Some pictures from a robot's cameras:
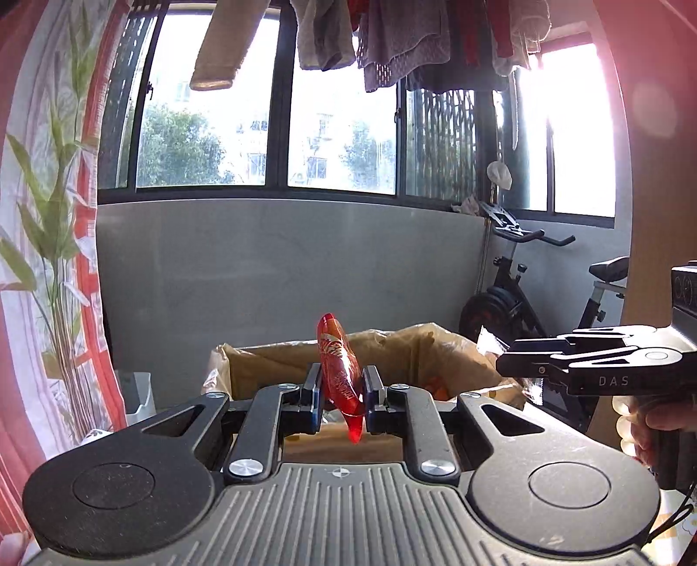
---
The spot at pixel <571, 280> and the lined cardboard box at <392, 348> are 61.6in apart.
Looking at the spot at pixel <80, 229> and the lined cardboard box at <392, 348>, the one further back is the spot at pixel <80, 229>.
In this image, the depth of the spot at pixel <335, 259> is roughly 63.4in.
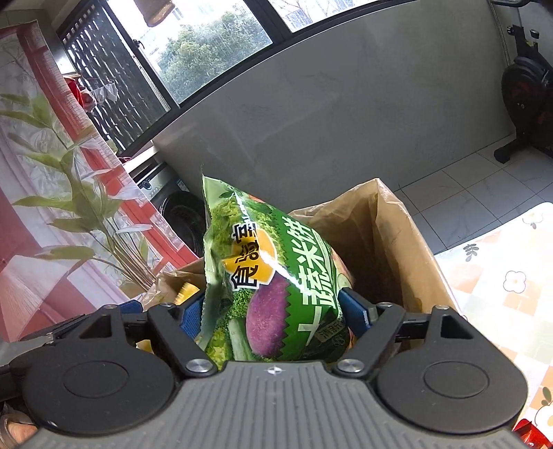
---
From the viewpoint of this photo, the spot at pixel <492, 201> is 35.0in away.
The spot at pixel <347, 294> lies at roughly 4.4in from the camera.
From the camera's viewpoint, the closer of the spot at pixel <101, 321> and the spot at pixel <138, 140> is the spot at pixel <101, 321>.
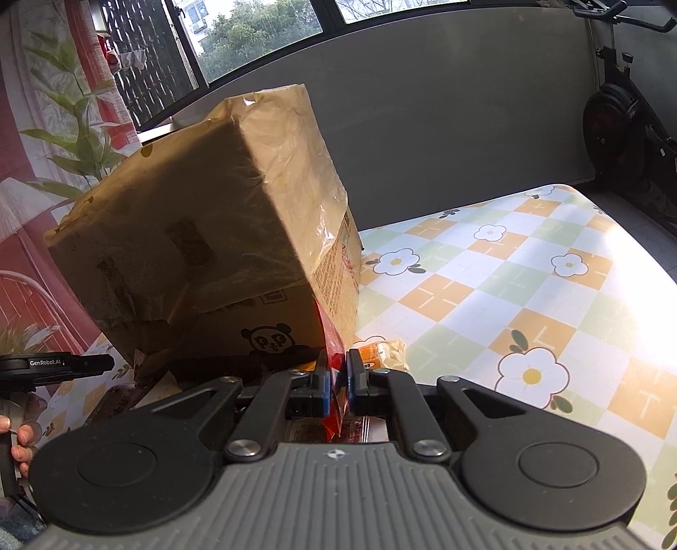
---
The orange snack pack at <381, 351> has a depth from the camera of 9.0in.
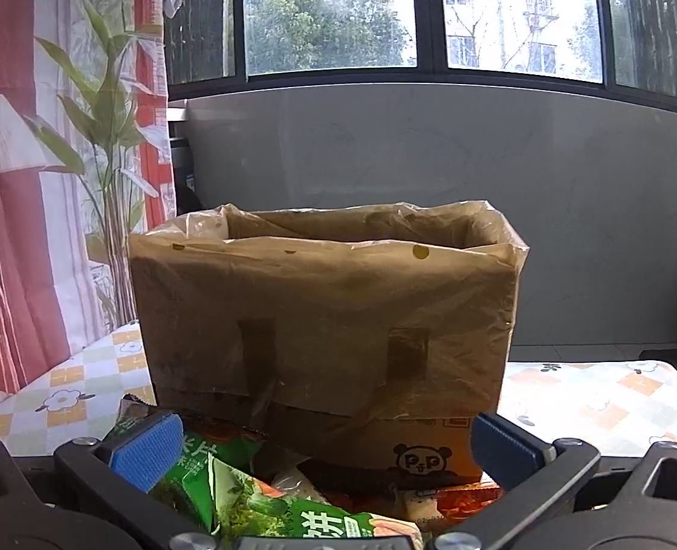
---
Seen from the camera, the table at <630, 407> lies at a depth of 17.7in.
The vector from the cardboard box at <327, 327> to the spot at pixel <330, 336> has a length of 0.3in.
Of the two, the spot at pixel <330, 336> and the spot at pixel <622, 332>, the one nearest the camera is the spot at pixel <330, 336>.
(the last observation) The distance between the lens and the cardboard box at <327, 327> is 12.4in.
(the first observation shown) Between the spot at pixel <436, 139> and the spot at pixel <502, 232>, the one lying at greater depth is the spot at pixel <436, 139>.
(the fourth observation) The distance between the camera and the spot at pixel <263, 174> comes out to 63.3in.
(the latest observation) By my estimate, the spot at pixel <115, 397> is 20.5in from the camera.
